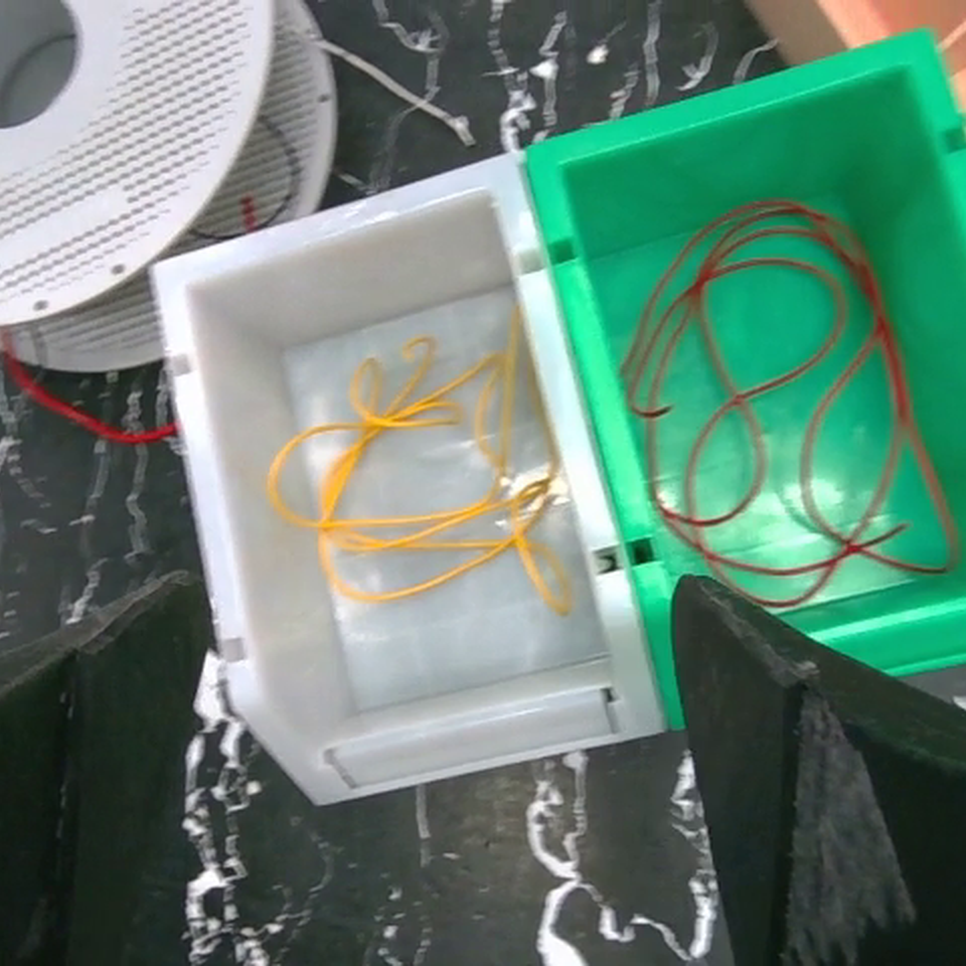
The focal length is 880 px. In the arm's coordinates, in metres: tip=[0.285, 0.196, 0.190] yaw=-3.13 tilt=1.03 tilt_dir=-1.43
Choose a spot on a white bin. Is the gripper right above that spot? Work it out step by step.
White bin: pixel (445, 683)
Spot straight below the gripper: (550, 606)
Gap right in the picture ≈ -0.039 m
Gap up in the picture ≈ -0.028 m
Picture right, in the arm's axes = (cos(yaw), sin(yaw)) = (cos(-3.13), sin(-3.13)) = (-1.000, -0.012)
Picture up, in the arm's axes = (-sin(yaw), cos(yaw)) = (0.012, -1.000)
Move = gap right * picture right + gap up * picture up = -0.039 * (-1.000, -0.012) + (-0.028) * (0.012, -1.000) = (0.039, 0.028) m
Goal = tip + move = (0.285, 0.196) + (0.039, 0.028) = (0.324, 0.224) m
Length of the move = sqrt(0.039^2 + 0.028^2) = 0.048 m
Lined up (within 0.02 m)? 0.048 >= 0.02, so no
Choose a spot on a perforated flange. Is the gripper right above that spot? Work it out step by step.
Perforated flange: pixel (103, 337)
Spot straight below the gripper: (550, 606)
Gap right in the picture ≈ -0.183 m
Gap up in the picture ≈ 0.112 m
Picture right, in the arm's axes = (cos(yaw), sin(yaw)) = (cos(-3.13), sin(-3.13)) = (-1.000, -0.012)
Picture up, in the arm's axes = (-sin(yaw), cos(yaw)) = (0.012, -1.000)
Move = gap right * picture right + gap up * picture up = -0.183 * (-1.000, -0.012) + 0.112 * (0.012, -1.000) = (0.184, -0.110) m
Goal = tip + move = (0.285, 0.196) + (0.184, -0.110) = (0.469, 0.086) m
Length of the move = sqrt(0.184^2 + (-0.110)^2) = 0.214 m
Lined up (within 0.02 m)? 0.214 >= 0.02, so no
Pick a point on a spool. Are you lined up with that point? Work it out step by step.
Spool: pixel (7, 135)
Spot straight below the gripper: (550, 606)
Gap right in the picture ≈ -0.178 m
Gap up in the picture ≈ 0.163 m
Picture right, in the arm's axes = (cos(yaw), sin(yaw)) = (cos(-3.13), sin(-3.13)) = (-1.000, -0.012)
Picture up, in the arm's axes = (-sin(yaw), cos(yaw)) = (0.012, -1.000)
Move = gap right * picture right + gap up * picture up = -0.178 * (-1.000, -0.012) + 0.163 * (0.012, -1.000) = (0.180, -0.161) m
Goal = tip + move = (0.285, 0.196) + (0.180, -0.161) = (0.465, 0.035) m
Length of the move = sqrt(0.180^2 + (-0.161)^2) = 0.241 m
Lined up (within 0.02 m)? 0.241 >= 0.02, so no
